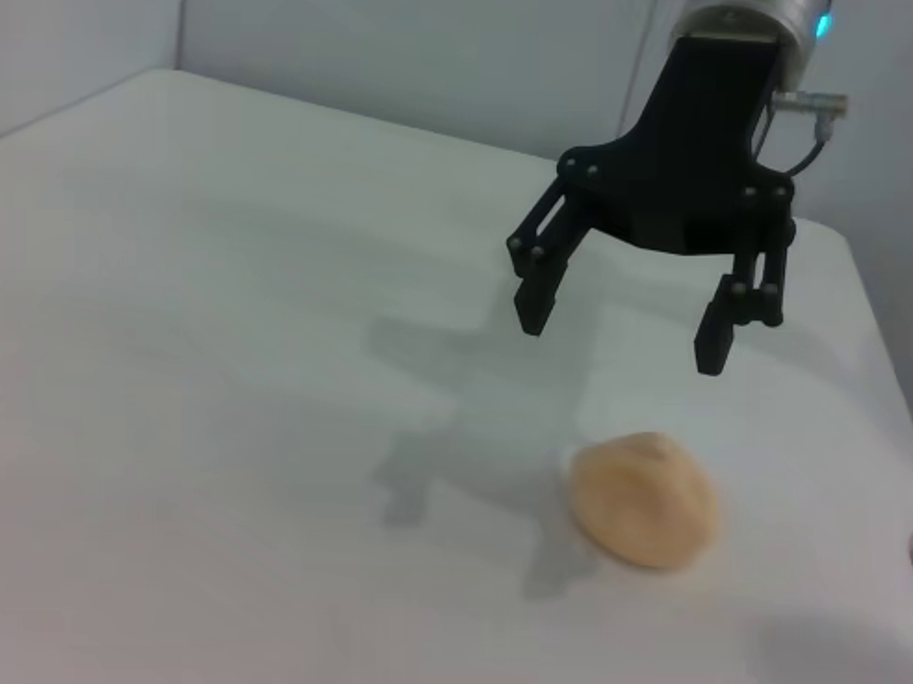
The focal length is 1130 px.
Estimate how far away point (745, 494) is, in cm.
52.7
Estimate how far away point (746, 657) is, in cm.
42.6
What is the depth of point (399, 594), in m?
0.421
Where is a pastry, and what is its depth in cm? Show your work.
Location: (644, 501)
Endpoints: (568, 502), (717, 502)
Size in the image = 717 - 568 = 149 px
Real size ≈ 5.9 cm
Distance = focal length * real size / size in the image = 1130 * 5.9 / 149 = 44.7 cm
